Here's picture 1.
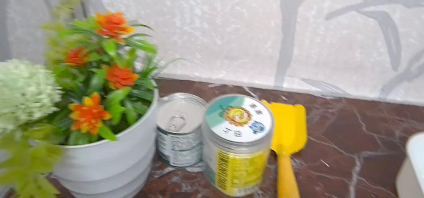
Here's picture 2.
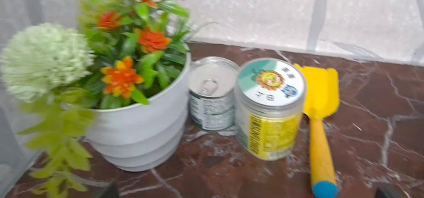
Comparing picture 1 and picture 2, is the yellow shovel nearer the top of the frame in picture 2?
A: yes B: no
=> A
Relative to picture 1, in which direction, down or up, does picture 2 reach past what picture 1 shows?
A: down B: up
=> A
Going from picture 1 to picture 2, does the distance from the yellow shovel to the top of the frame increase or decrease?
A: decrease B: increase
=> A
